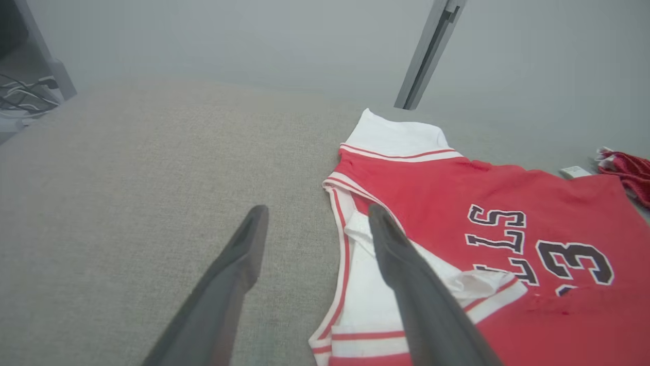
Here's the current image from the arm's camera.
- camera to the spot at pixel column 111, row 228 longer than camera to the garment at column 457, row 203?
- No
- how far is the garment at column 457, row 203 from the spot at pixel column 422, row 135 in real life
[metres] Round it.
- 0.12m
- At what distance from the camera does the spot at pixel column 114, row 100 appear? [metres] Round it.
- 0.33m
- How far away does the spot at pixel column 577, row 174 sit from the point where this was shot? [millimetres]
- 351mm
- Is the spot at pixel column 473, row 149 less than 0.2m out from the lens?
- No
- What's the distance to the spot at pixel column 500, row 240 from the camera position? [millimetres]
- 234mm
